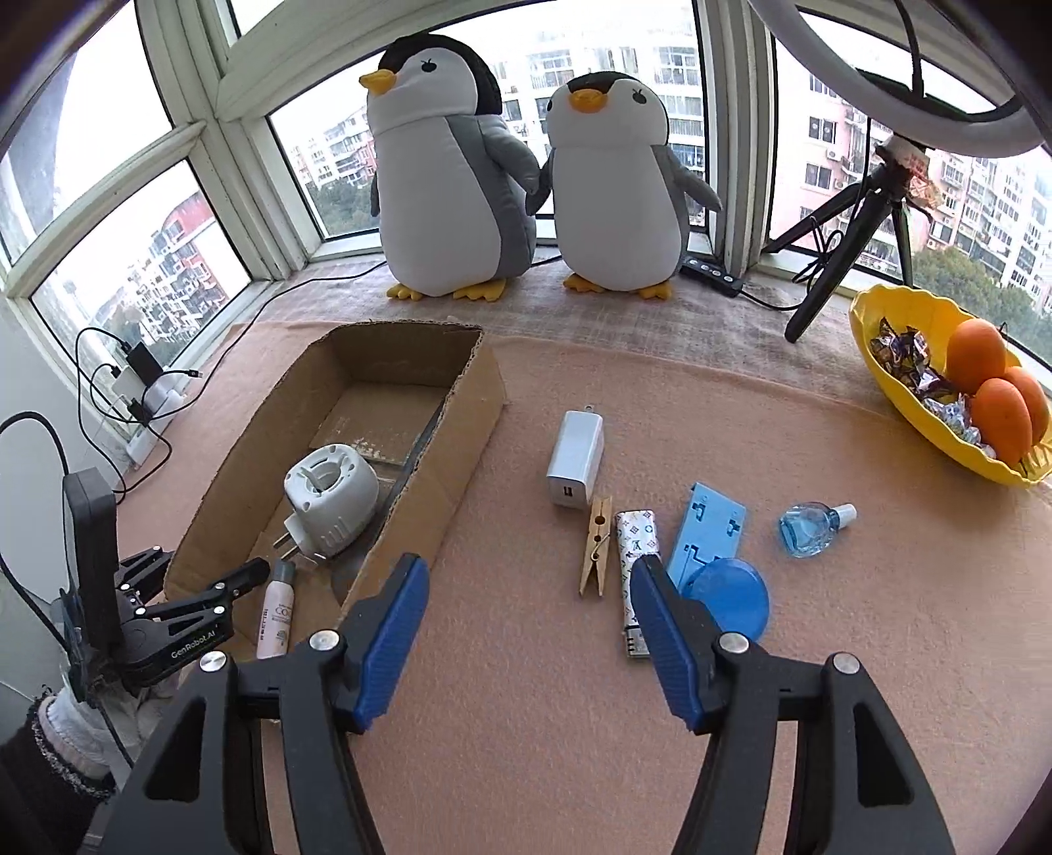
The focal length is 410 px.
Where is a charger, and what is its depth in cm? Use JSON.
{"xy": [578, 446], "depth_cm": 22.6}
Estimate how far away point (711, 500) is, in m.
0.212
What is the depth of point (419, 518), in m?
0.207
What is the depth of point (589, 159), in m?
0.265
